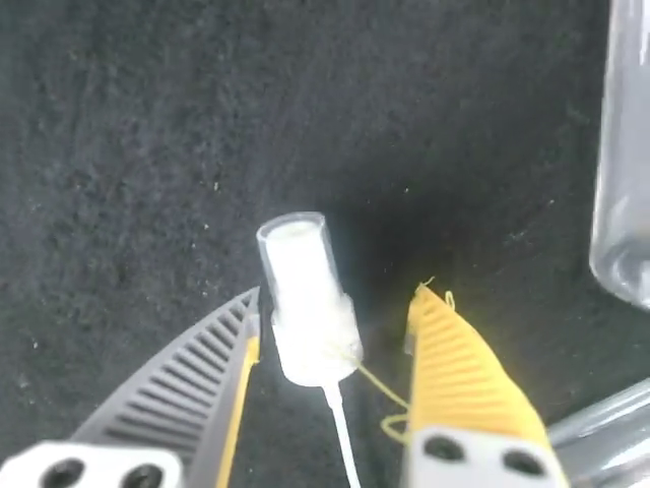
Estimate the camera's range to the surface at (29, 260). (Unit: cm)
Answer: 12.4 centimetres
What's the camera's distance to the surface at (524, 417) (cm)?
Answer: 8.2 centimetres
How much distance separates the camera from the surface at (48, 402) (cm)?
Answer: 14.4 centimetres
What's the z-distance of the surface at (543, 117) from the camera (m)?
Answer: 0.112 metres
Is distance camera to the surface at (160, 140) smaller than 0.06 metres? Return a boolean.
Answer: false
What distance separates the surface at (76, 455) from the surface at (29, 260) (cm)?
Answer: 7.2 centimetres
